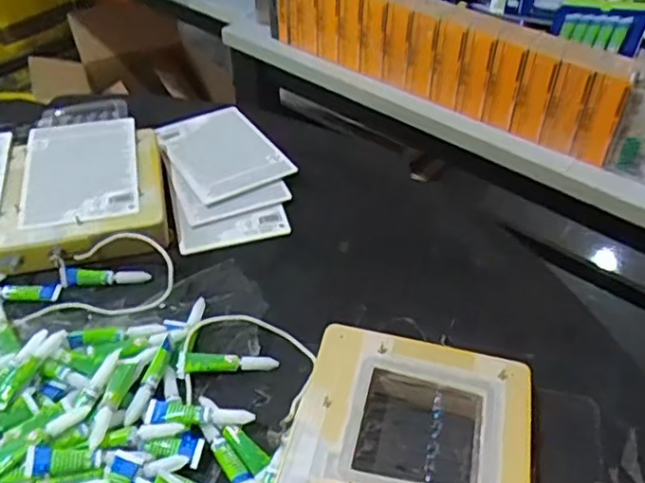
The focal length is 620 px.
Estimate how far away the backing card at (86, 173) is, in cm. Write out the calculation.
Edge pixels: (23, 172), (138, 172)
Real size ≈ 12.3 cm
Size in pixels = 138 - 23 = 115 px
Depth = focal length · real size / size in pixels = 620 · 12.3 / 115 = 66.3 cm
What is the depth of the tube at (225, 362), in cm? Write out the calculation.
Edge pixels: (184, 362), (279, 362)
Real size ≈ 8.1 cm
Size in pixels = 279 - 184 = 95 px
Depth = focal length · real size / size in pixels = 620 · 8.1 / 95 = 52.9 cm
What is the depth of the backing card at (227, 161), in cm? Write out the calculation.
Edge pixels: (158, 132), (297, 171)
Real size ≈ 17.2 cm
Size in pixels = √((297 - 158)² + (171 - 132)²) = 144 px
Depth = focal length · real size / size in pixels = 620 · 17.2 / 144 = 74.1 cm
